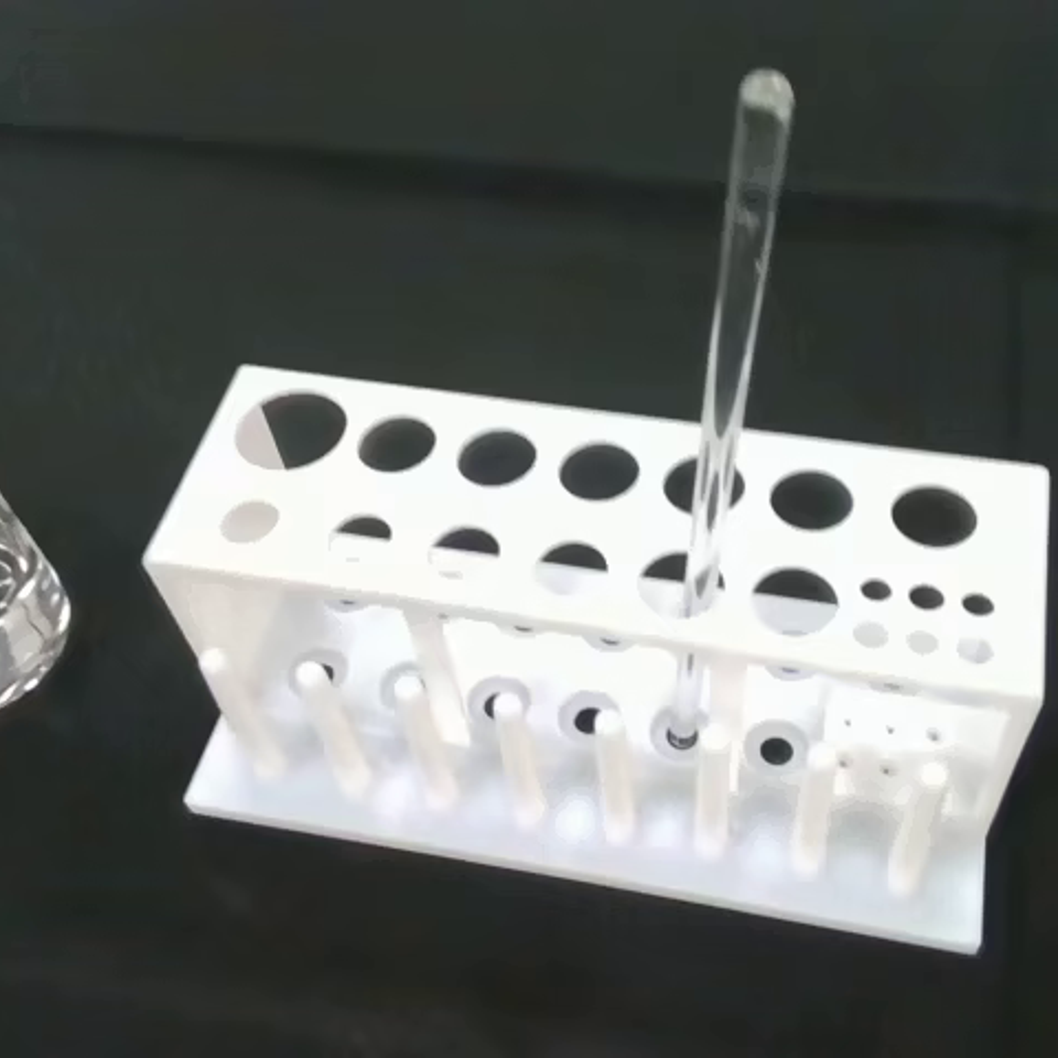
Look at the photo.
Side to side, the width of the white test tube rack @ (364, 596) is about 132 millimetres.
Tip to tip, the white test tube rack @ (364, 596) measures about 227 millimetres.
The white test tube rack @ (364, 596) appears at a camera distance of 343 millimetres.
